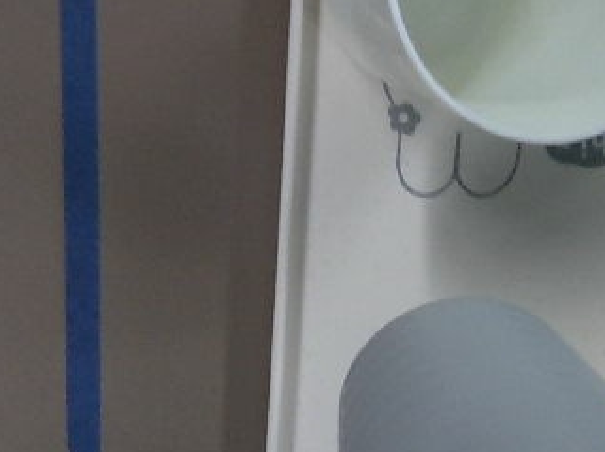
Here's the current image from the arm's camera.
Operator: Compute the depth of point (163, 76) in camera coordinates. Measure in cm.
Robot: 25.1 centimetres
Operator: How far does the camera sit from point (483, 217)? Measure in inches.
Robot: 11.1 inches
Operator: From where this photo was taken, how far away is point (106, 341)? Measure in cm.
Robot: 26.1 centimetres
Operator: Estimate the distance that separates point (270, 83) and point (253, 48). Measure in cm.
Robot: 1.2 centimetres
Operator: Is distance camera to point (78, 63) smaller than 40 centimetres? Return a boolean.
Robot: True
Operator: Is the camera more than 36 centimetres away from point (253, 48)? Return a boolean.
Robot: False
